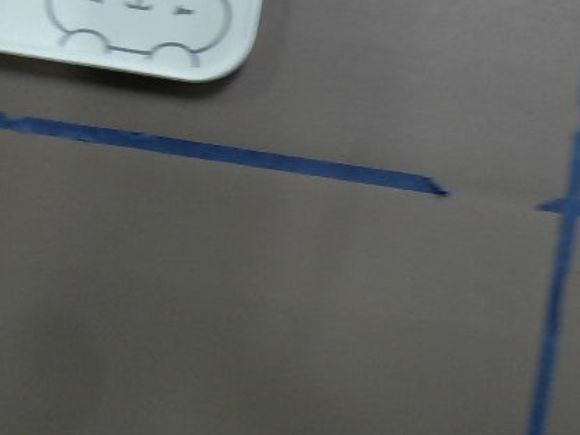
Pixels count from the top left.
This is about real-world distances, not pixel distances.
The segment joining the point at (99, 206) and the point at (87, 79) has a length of 78 mm.
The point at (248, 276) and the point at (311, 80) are 124 mm apart.
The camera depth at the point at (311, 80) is 394 mm.
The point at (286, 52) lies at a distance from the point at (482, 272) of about 177 mm.
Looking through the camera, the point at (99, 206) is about 396 mm away.
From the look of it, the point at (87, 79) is 400 mm from the camera.
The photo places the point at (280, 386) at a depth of 385 mm.
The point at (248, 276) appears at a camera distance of 390 mm.
